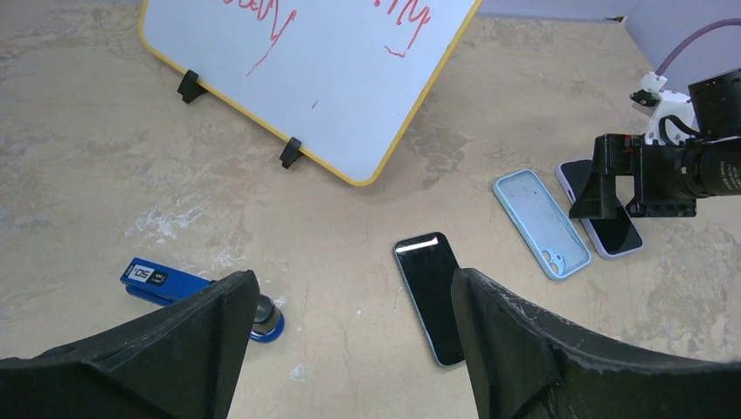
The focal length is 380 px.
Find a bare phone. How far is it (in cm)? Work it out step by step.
Location: (428, 264)
Edges: (418, 236), (462, 361)
Span in pixels = √((462 - 418)² + (361 - 236)²) = 133 px
True span ≈ 14.4 cm
Distance = focal length × true span / span in pixels = 380 × 14.4 / 133 = 41.1 cm
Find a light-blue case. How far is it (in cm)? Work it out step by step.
Location: (543, 224)
Edges: (511, 173), (574, 273)
Span in pixels = √((574 - 511)² + (273 - 173)²) = 118 px
True span ≈ 15.5 cm
Distance = focal length × true span / span in pixels = 380 × 15.5 / 118 = 49.9 cm
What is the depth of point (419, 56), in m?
0.371
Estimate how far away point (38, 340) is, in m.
0.325
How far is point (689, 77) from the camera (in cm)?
70.5
